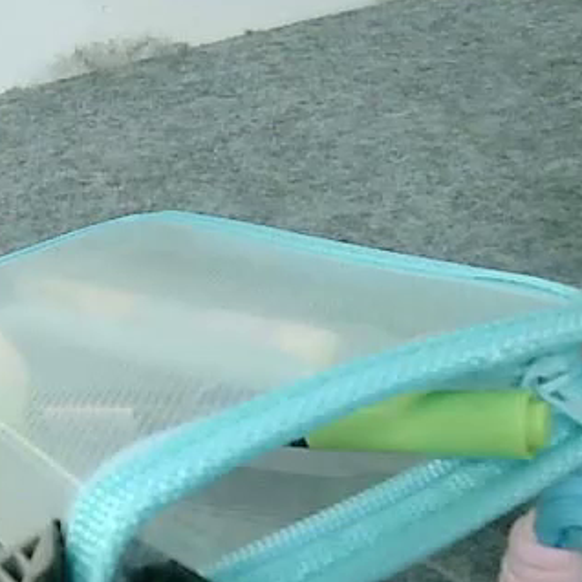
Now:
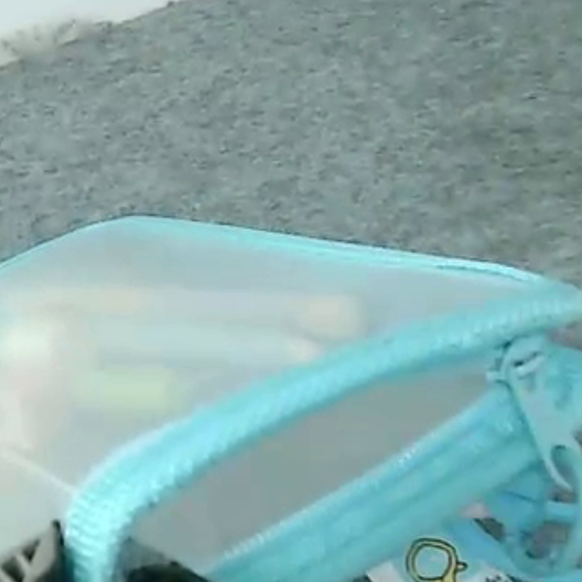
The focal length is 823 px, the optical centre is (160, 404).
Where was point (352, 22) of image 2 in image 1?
[434, 68]
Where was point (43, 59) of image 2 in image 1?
[115, 73]
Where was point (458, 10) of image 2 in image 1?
[545, 65]
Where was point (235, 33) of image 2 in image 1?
[312, 67]
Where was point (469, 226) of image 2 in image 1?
hidden
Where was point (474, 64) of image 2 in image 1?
[560, 120]
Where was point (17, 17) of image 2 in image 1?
[93, 30]
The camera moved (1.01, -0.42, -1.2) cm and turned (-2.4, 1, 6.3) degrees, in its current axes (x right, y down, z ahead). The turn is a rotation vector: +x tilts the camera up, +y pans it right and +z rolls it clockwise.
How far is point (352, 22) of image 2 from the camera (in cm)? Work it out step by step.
Same point in image 1: (434, 68)
Lens distortion: small
Corrected for the turn = (434, 68) rotated by (2.4, -1, -6.3) degrees = (382, 1)
Disparity in x = 382 − 352 = 30 px
Pixels from centre = 382 − 160 = 222 px
Depth = (focal length × move right − pixels from centre × move ahead) ÷ disparity = (823 × 1.01 − 222 × (-1.2)) ÷ 30 = (831.23 − (-266.4)) ÷ 30 = 1097.63 ÷ 30 = 36.6 cm
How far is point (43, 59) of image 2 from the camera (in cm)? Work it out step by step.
Same point in image 1: (115, 73)
Lens distortion: small
Corrected for the turn = (115, 73) rotated by (2.4, -1, -6.3) degrees = (61, 40)
Disparity in y = 40 − 59 = -19 px
Pixels from centre = 40 − 404 = -364 px
Depth = (focal length × move down − pixels from centre × move ahead) ÷ disparity = (823 × (-0.42) − (-364) × (-1.2)) ÷ (-19) = (-345.66 − 436.8) ÷ (-19) = -782.46 ÷ (-19) = 41.2 cm
